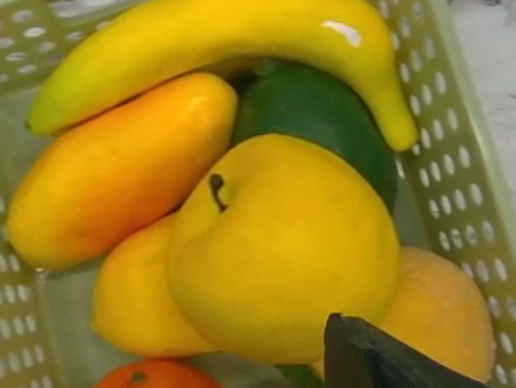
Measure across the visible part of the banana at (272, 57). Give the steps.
Actual span ≈ 13.0 cm
Edges: (75, 48), (395, 64)
Span in pixels = √((395 − 75)² + (64 − 48)²) = 320 px
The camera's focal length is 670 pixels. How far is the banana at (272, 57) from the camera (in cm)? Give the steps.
Distance = focal length × actual span / span in pixels = 670 × 13.0 / 320 = 27.2 cm
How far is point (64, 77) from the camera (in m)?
0.281
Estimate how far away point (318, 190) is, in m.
0.204
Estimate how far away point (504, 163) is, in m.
0.317
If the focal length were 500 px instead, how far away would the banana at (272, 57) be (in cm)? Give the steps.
Distance = focal length × actual span / span in pixels = 500 × 13.0 / 320 = 20.3 cm
